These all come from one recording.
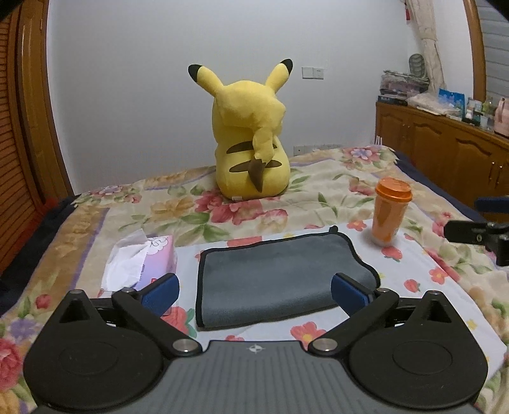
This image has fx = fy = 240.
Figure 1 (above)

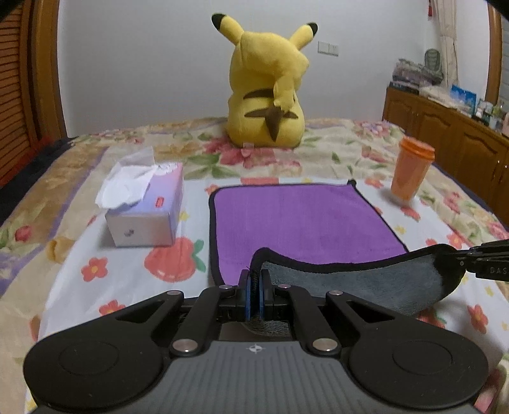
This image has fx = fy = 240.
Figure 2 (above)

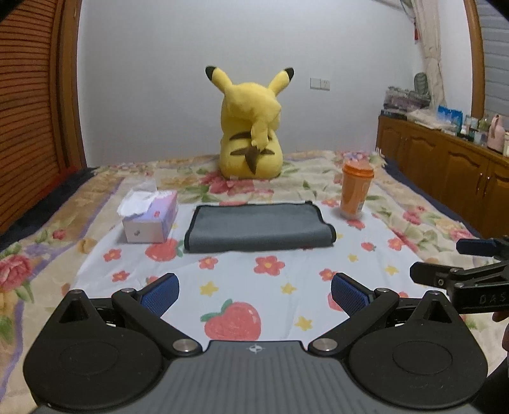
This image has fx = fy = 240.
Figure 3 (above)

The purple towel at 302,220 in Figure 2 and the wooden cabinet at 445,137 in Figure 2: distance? 146.4 cm
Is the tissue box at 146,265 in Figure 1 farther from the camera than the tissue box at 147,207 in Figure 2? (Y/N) Y
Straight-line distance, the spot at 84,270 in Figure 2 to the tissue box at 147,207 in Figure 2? 12.8 cm
